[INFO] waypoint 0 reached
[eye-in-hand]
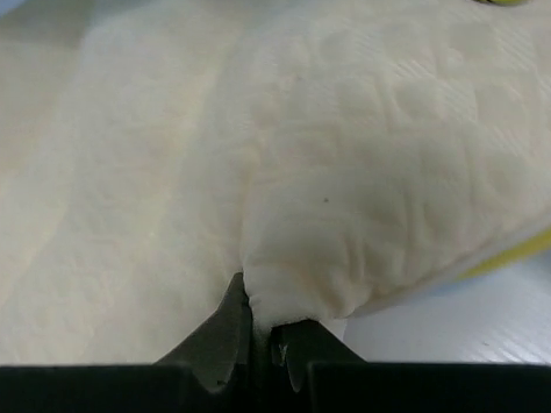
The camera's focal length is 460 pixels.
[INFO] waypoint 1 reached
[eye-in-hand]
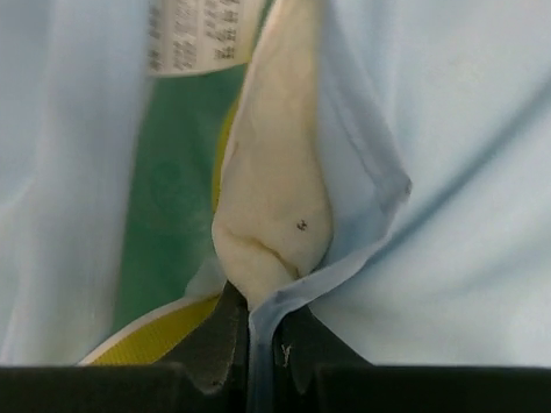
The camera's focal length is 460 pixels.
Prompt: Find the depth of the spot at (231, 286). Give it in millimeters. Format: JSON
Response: {"estimate_mm": 132}

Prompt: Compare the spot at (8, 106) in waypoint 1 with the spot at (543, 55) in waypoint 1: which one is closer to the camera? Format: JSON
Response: {"estimate": "spot at (543, 55) in waypoint 1"}

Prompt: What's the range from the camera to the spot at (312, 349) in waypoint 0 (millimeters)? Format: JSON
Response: {"estimate_mm": 86}

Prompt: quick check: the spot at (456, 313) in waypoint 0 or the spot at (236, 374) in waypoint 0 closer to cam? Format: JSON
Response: {"estimate": "spot at (236, 374) in waypoint 0"}

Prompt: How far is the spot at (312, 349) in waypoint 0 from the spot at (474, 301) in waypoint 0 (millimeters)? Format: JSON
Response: {"estimate_mm": 150}

